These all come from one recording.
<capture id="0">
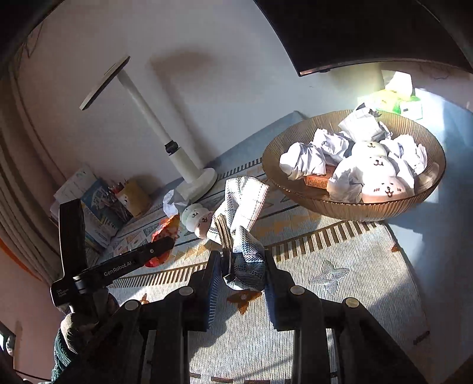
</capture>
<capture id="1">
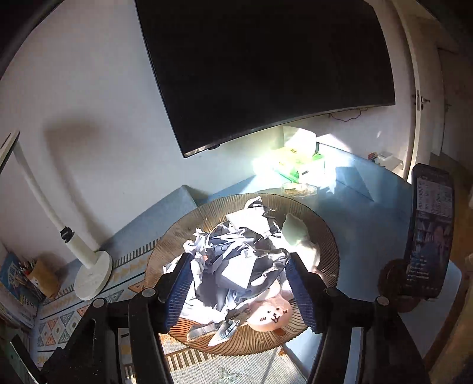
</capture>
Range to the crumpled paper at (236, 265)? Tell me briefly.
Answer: The depth is 18.7 cm.
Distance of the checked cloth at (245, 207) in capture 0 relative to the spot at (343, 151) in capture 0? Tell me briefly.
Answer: That's roughly 19.7 cm.
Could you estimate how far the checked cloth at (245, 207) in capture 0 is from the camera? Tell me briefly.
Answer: The depth is 14.5 cm.
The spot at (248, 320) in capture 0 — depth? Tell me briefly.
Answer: Around 17.6 cm.
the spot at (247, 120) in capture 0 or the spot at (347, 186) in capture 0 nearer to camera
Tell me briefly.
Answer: The closer one is the spot at (347, 186) in capture 0.
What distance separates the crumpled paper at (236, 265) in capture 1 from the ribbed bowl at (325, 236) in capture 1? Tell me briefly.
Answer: ~13.3 cm
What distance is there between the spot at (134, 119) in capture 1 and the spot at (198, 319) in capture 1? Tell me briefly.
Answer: Roughly 40.7 cm in a straight line.
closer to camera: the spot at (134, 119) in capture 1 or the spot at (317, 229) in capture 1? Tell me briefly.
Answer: The spot at (317, 229) in capture 1 is nearer the lens.
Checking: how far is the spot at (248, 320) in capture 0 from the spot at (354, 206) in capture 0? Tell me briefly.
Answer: Looks like 15.8 cm.
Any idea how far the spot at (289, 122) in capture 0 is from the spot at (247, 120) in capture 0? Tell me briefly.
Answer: 11.4 cm
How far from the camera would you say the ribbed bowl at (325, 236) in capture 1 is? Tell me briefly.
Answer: It's about 23.2 cm away.
